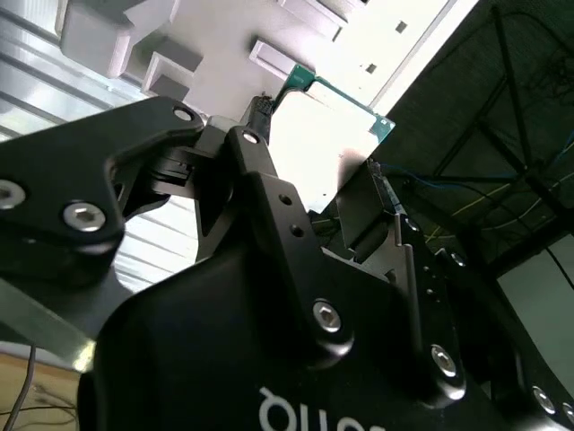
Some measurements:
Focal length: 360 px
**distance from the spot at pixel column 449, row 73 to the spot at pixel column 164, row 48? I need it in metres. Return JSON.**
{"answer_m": 1.076}

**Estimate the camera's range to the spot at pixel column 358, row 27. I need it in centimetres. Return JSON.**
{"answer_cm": 29.3}

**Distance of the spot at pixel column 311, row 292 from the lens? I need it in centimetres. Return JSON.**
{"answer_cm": 7.0}

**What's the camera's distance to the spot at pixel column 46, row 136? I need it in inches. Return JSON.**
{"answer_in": 2.9}

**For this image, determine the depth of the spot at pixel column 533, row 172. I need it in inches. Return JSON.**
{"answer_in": 36.9}

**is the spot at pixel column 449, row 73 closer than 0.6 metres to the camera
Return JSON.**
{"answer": false}

